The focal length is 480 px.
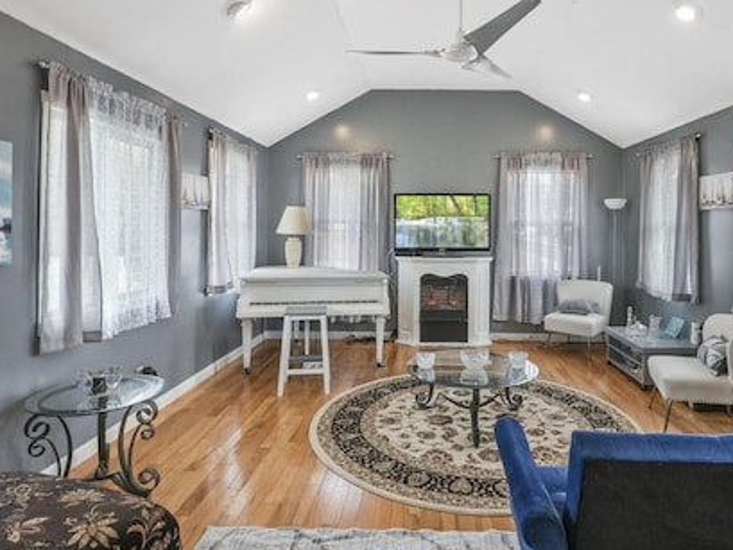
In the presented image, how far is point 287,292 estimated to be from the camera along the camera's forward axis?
15.4 feet

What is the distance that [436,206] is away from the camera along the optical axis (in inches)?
242

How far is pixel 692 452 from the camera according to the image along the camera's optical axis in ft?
3.85

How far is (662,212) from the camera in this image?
192 inches

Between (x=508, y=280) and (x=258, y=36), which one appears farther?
(x=508, y=280)

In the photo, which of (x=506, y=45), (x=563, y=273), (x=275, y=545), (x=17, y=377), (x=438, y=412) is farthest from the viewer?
(x=563, y=273)

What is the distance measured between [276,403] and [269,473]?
119 centimetres

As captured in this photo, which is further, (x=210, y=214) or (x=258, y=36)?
(x=210, y=214)

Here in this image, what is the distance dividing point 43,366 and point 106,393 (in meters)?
0.57

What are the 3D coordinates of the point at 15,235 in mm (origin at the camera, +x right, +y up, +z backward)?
(-1780, 214, -2740)

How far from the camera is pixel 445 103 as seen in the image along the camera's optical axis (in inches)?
243

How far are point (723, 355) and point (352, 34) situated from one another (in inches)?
162

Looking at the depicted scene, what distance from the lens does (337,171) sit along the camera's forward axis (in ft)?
20.7

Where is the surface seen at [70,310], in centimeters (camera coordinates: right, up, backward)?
(-166, -19, -303)

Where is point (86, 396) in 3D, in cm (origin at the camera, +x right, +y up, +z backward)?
(-140, -61, -271)

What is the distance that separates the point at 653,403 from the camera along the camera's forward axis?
3855 mm

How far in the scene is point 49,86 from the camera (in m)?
2.82

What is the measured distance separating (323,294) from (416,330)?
5.73ft

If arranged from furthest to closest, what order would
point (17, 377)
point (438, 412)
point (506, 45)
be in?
point (506, 45) → point (438, 412) → point (17, 377)

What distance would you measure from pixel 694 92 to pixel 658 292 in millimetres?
2129

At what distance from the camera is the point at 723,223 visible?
3912 millimetres

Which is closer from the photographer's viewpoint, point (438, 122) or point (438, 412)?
point (438, 412)

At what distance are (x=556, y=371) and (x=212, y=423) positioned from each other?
325 centimetres
